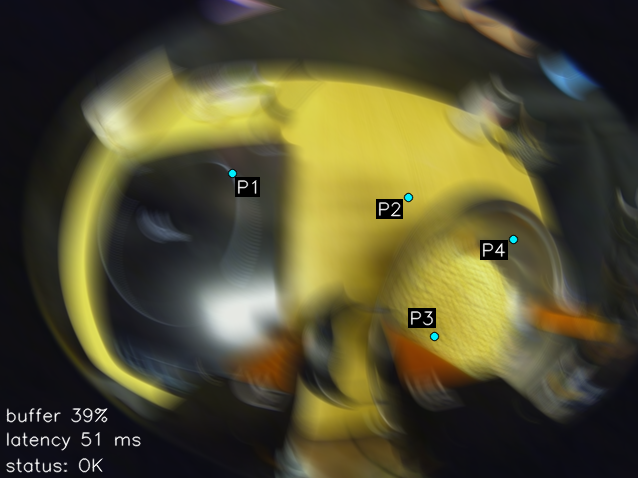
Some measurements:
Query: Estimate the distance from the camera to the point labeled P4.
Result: 6.0in.
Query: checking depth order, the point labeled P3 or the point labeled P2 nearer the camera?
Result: The point labeled P3.
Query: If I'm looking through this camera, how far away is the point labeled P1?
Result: 8.1in.
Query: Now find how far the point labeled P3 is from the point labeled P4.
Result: 5.7in.
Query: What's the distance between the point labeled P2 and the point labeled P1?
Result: 8.9in.
